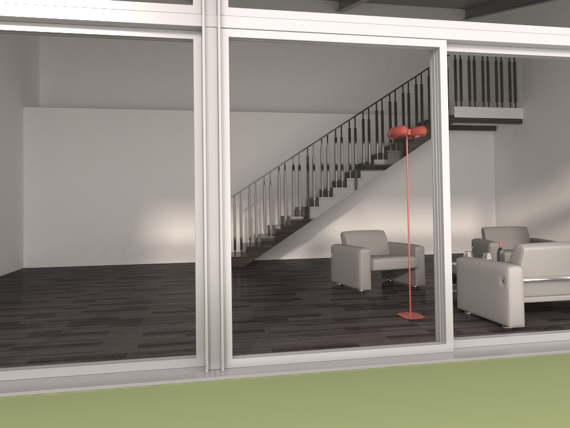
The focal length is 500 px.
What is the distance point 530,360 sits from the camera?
336 centimetres

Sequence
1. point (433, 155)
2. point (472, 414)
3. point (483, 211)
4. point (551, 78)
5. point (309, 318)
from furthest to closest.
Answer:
point (483, 211), point (551, 78), point (309, 318), point (433, 155), point (472, 414)

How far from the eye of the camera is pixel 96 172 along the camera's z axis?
9.45 metres

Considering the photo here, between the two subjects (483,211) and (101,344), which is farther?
(483,211)

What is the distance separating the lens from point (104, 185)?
948 centimetres

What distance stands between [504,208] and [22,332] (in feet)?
31.2

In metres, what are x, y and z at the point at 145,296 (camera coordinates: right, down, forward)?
(-1.70, 0.99, 6.04)

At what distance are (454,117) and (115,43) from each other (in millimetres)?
7219

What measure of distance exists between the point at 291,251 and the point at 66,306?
5.35m

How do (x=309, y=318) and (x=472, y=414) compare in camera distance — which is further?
(x=309, y=318)

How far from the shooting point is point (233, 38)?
3223mm

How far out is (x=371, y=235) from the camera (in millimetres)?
6851

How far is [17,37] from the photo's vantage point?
8845 mm

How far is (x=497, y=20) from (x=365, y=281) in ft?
25.5

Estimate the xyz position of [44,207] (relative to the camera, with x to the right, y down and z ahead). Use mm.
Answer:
(-4512, -127, 9289)

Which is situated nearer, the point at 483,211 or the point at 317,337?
the point at 317,337

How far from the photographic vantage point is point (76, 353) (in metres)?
3.66

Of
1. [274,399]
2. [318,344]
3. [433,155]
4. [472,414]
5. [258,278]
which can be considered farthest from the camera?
[258,278]

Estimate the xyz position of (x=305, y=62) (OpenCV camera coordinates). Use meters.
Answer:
(0.48, -3.47, 11.21)

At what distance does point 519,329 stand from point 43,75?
997 cm

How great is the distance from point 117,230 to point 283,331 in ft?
20.4

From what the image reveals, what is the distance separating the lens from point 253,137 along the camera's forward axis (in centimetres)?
999

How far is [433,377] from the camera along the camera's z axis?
3.05m
